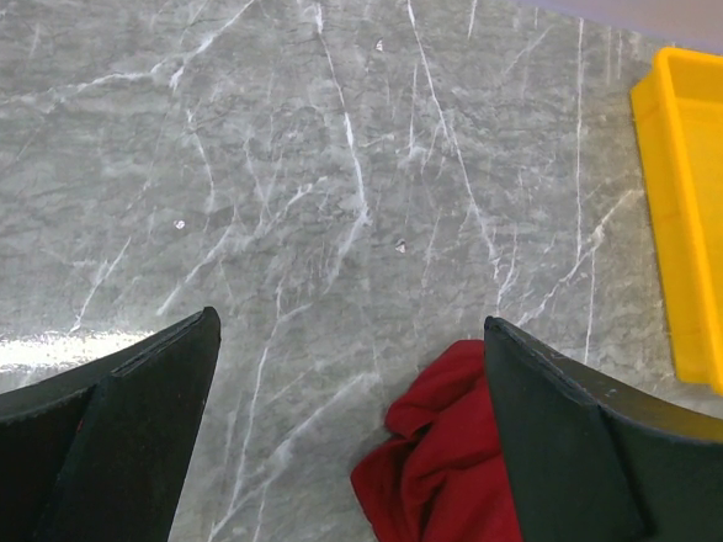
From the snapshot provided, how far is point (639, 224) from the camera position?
0.526 meters

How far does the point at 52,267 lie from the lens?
1.041 feet

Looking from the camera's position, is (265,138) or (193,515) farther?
(265,138)

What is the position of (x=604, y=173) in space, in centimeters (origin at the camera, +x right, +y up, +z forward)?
(26.7, 10.8, 52.3)

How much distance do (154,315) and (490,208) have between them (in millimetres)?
306

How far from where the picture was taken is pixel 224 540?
317 millimetres

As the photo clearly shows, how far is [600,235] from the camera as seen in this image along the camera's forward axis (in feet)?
1.638

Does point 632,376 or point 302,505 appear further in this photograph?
point 632,376

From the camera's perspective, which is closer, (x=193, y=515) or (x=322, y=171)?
(x=193, y=515)

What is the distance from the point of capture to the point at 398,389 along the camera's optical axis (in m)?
0.383

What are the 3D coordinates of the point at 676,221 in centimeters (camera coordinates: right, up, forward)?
(33.0, 5.2, 49.4)

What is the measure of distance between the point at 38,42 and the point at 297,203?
21.6cm

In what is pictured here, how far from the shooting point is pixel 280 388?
35.1 centimetres

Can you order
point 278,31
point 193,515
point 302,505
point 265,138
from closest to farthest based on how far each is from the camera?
point 193,515
point 302,505
point 265,138
point 278,31

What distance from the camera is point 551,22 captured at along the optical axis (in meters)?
0.548

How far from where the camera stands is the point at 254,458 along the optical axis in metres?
0.335

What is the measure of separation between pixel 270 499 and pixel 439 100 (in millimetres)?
374

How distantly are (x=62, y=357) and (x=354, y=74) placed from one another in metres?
0.323

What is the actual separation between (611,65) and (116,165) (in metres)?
0.555

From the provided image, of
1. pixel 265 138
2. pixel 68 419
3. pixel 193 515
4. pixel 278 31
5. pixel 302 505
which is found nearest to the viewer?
pixel 68 419

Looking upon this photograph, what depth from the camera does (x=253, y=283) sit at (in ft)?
1.184

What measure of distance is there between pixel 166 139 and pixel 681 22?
2.125 ft

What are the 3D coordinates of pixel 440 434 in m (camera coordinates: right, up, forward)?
(0.053, -0.109, 0.321)
